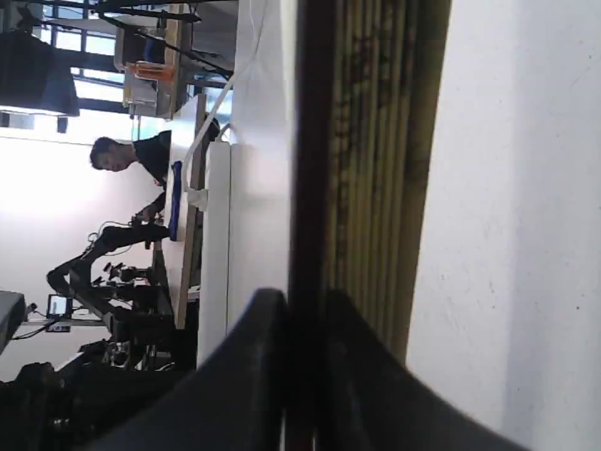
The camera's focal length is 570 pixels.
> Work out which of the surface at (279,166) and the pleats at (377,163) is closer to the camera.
pleats at (377,163)
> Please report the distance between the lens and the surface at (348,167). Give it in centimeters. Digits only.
11.1
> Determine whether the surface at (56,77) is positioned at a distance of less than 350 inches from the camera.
yes
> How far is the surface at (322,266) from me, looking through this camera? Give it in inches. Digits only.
4.3
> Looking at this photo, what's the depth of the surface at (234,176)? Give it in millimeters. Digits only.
863
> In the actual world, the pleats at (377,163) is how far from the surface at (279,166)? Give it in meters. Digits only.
0.476
